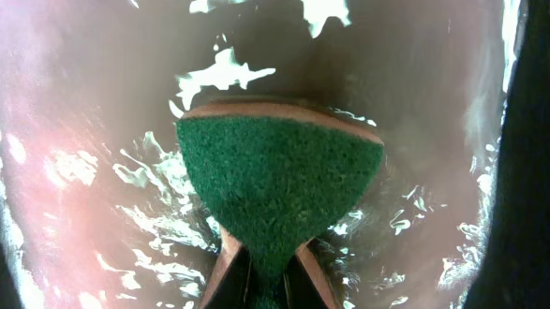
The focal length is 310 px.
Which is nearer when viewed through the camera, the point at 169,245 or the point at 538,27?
the point at 538,27

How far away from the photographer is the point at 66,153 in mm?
105

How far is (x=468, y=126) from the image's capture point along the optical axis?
0.100 m

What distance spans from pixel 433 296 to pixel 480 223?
3.4 cm

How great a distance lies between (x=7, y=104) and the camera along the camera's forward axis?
10.0 cm

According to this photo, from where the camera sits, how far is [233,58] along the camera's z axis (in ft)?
0.312

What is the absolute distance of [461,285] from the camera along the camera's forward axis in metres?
0.117

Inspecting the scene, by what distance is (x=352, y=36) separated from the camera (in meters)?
0.093

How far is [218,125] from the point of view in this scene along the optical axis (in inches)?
3.00

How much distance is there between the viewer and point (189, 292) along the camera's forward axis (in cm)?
12.1

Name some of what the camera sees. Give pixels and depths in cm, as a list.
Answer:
- green sponge [278, 171]: 7.5 cm

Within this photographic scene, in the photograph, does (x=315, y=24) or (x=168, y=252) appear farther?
(x=168, y=252)

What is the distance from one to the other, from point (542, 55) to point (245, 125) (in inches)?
3.28

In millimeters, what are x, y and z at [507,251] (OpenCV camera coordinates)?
(75, 31, 100)

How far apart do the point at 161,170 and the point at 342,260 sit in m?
0.074

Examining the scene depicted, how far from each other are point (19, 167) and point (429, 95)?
0.144 metres

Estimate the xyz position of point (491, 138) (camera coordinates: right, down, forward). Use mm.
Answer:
(70, -5, 100)
